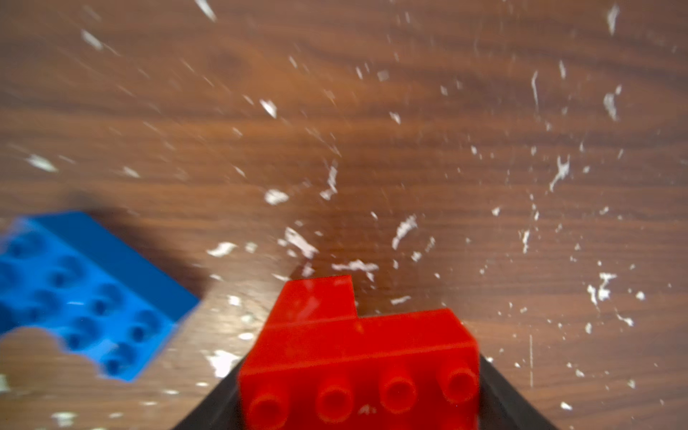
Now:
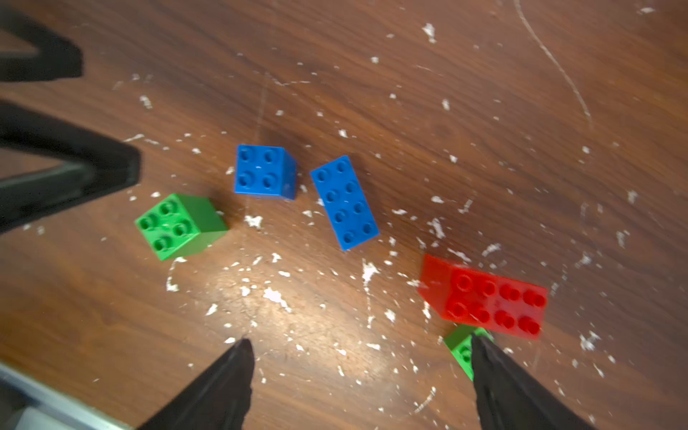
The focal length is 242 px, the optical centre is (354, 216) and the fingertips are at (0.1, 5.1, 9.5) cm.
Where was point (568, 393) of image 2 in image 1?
[590, 369]
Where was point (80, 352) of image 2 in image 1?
out of view
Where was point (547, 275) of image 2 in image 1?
[508, 226]
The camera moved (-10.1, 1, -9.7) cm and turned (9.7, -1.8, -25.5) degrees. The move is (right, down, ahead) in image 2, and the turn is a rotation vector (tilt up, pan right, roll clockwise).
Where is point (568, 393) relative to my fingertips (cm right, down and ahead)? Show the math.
Match in image 1: (590, 369)
Lens distortion: small
Corrected for the turn = (590, 369) rotated by (-9.7, 1.8, 25.5) degrees = (531, 554)
Disparity in y = 554 − 393 = 161 px
Pixels from centre = 554 − 216 = 338 px
Depth = (focal length × move down − pixels from centre × move ahead) / disparity = (242 × 1 − 338 × (-9.7)) / 161 = (242 − (-3278.6)) / 161 = 3520.6 / 161 = 21.9 cm
Right of the camera ≈ 19.5 cm
Down from the camera ≈ 15.0 cm
From the fingertips = (right, down, depth) − fingertips = (19.5, 15.0, 21.9) − (0.1, 5.1, 9.5) = (19.4, 9.9, 12.4) cm
Would the fingertips close on that exact spot? no
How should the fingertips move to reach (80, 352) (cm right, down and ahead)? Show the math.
Match in image 1: out of view, so can't triangulate
Depth ≈ 20.0 cm
Right of the camera ≈ -22.8 cm
Down from the camera ≈ 10.4 cm
From the fingertips = (right, down, depth) − fingertips = (-22.8, 10.4, 20.0) − (0.1, 5.1, 9.5) = (-22.9, 5.3, 10.5) cm
Would the fingertips close on that exact spot? no
